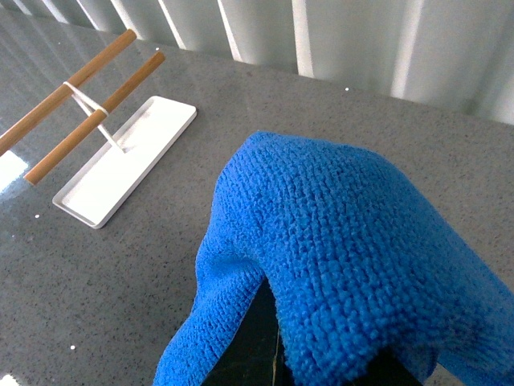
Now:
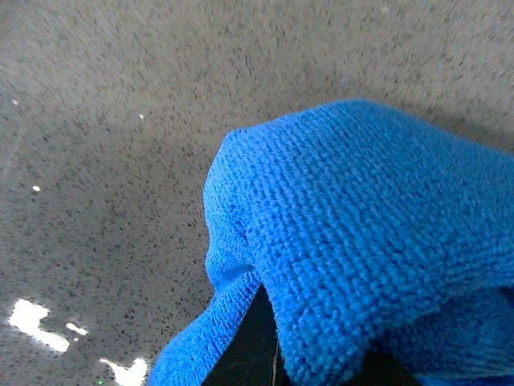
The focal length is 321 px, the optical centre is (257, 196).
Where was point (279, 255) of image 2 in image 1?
moved
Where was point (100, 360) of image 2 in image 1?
hidden
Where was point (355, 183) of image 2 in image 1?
moved
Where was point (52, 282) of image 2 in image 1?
[164, 318]
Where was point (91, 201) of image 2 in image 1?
hidden
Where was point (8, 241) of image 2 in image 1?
[142, 287]
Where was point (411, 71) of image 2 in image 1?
hidden
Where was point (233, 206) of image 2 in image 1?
moved
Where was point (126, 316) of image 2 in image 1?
hidden
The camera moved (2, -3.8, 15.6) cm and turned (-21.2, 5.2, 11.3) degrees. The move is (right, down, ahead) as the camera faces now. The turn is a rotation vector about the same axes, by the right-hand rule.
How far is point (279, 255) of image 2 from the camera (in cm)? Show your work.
Match in image 1: it moved, so can't triangulate
Depth ~ 6.3 cm
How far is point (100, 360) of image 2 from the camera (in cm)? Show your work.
Match in image 1: hidden, so can't triangulate
Depth ~ 20.2 cm
